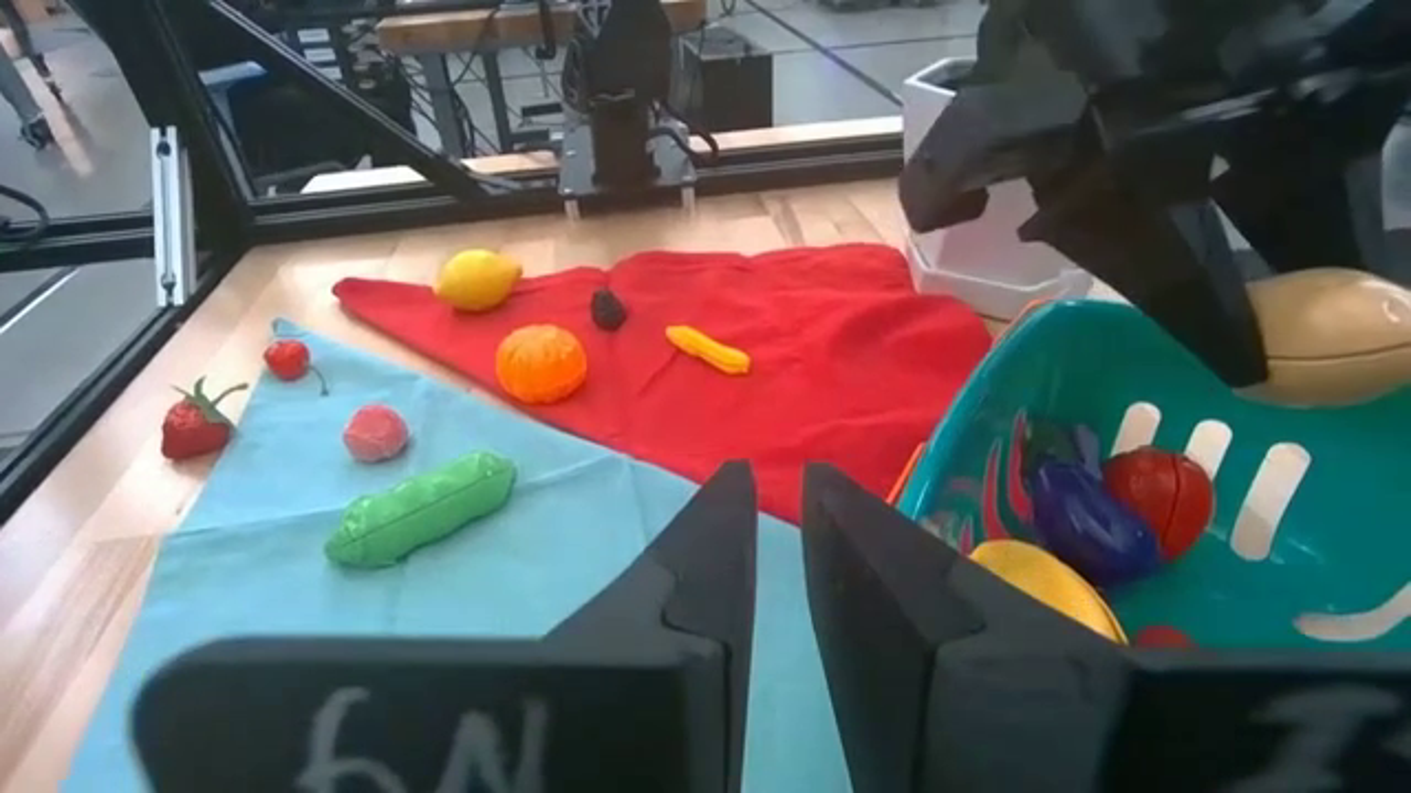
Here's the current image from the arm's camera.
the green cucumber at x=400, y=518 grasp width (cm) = 3.2
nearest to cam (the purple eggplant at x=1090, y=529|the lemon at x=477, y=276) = purple eggplant
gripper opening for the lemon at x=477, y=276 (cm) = 4.7
